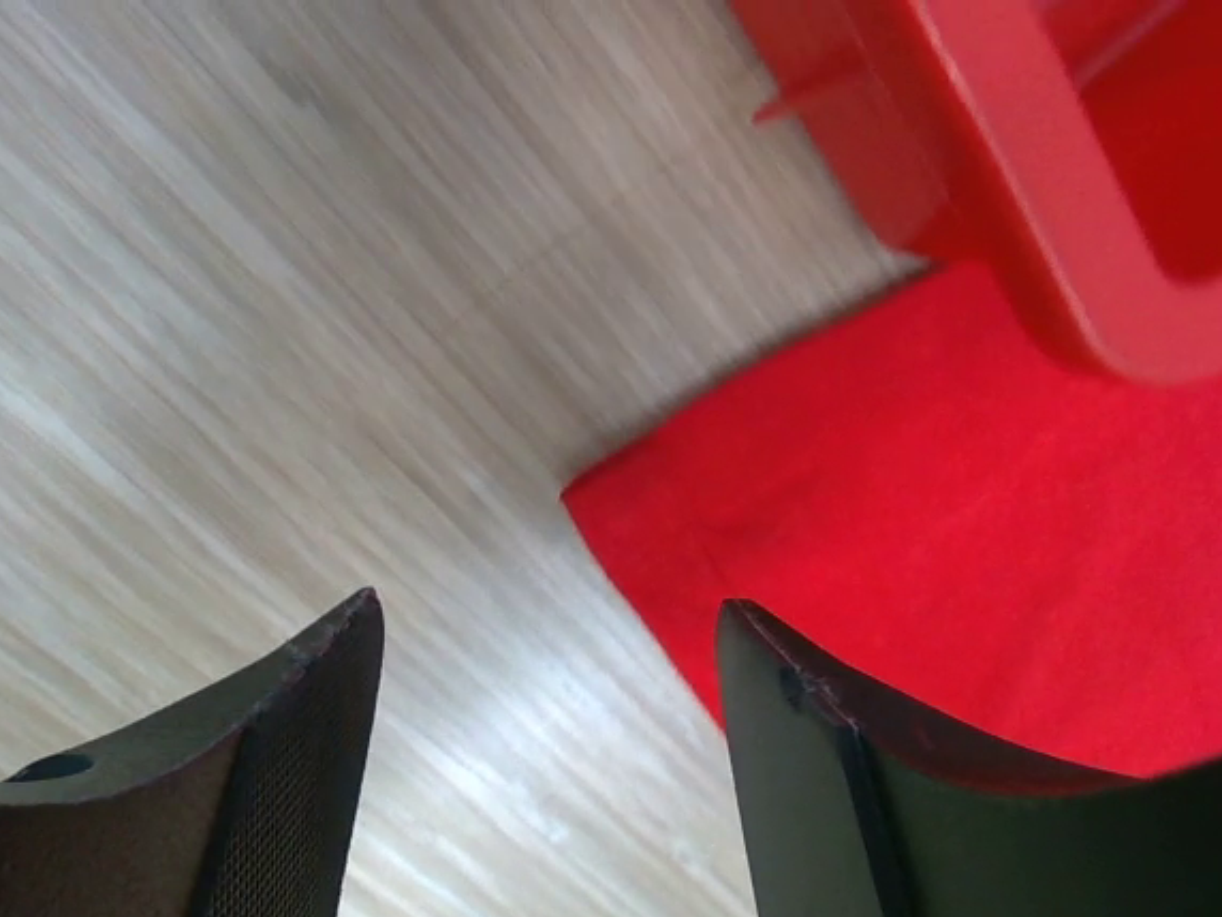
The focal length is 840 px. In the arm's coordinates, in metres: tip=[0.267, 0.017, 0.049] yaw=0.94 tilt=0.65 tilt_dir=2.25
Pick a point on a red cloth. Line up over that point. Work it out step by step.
Red cloth: pixel (1007, 533)
Going straight down, the gripper lands at: (523, 556)
Error right in the image ≈ 0.121 m
Error up in the image ≈ 0.000 m
Image right, in the arm's axes = (cos(yaw), sin(yaw)) = (cos(0.94), sin(0.94)) = (0.590, 0.808)
Image up, in the arm's axes = (-sin(yaw), cos(yaw)) = (-0.808, 0.590)
Move = error right · image right + error up · image up = 0.121 · (0.590, 0.808) + 0.000 · (-0.808, 0.590) = (0.071, 0.098) m
Target = tip + move = (0.267, 0.017) + (0.071, 0.098) = (0.338, 0.115) m
Distance to move = √(0.071² + 0.098²) = 0.121 m
Lined up already (within 0.02 m)? 0.121 ≥ 0.02, so no
